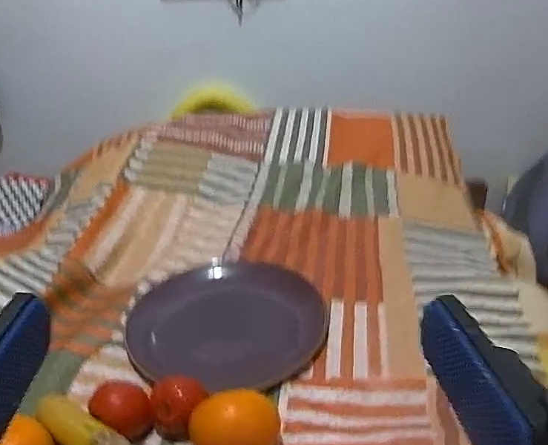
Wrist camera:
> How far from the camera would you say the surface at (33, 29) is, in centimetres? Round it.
137 centimetres
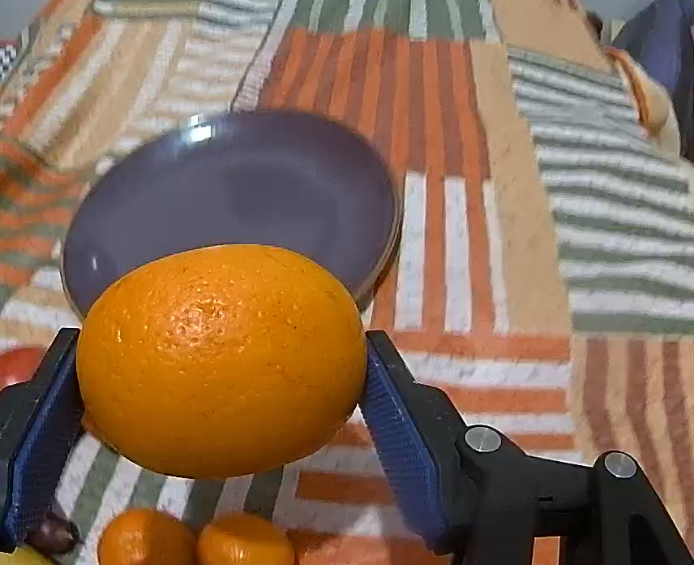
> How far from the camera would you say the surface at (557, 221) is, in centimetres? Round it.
27 centimetres
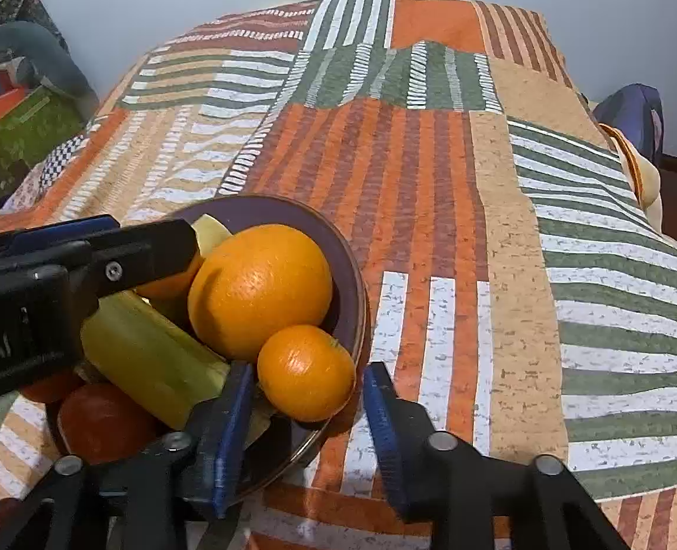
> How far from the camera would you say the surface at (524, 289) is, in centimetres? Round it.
17 centimetres
